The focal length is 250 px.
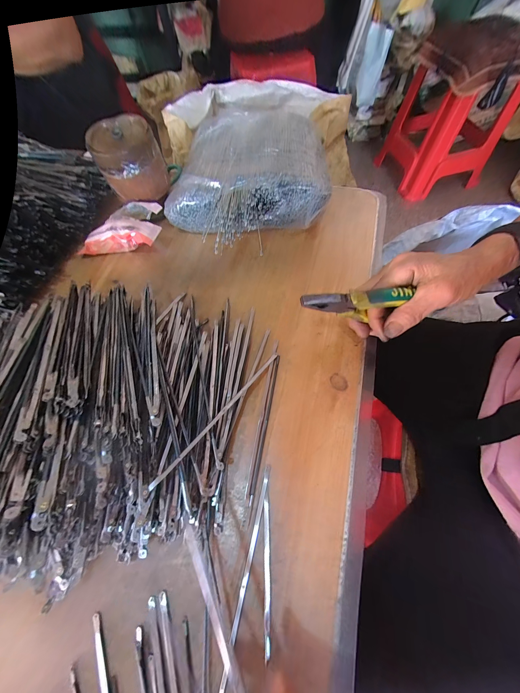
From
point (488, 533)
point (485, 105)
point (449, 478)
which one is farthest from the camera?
point (485, 105)

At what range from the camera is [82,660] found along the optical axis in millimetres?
193

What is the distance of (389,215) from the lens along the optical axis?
1335 millimetres

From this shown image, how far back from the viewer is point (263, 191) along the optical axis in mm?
309

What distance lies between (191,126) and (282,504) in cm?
64.4

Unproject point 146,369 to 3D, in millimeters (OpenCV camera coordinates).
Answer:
(-108, 22, 233)

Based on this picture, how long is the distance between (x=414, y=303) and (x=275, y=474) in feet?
0.688

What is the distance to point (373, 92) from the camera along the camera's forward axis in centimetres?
152.6

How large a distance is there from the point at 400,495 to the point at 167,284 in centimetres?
47.6

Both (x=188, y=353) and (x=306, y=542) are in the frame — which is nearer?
(x=306, y=542)

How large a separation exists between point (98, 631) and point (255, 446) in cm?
18.8

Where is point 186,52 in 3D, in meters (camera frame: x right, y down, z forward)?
(-0.508, -2.039, 1.701)

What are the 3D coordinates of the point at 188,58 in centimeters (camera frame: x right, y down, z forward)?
(-49.7, -201.7, 171.9)

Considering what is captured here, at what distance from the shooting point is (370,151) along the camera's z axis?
1660 millimetres

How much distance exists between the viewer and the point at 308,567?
0.688 feet

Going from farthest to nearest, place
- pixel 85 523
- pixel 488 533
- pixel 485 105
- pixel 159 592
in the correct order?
pixel 485 105 → pixel 488 533 → pixel 159 592 → pixel 85 523

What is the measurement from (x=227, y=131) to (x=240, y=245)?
186mm

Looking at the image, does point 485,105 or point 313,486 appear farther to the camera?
point 485,105

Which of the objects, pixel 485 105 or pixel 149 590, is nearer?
pixel 149 590

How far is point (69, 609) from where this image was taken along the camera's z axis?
206mm

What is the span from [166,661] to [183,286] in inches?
14.41

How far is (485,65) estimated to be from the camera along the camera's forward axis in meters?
1.002

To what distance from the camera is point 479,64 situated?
1.019 meters
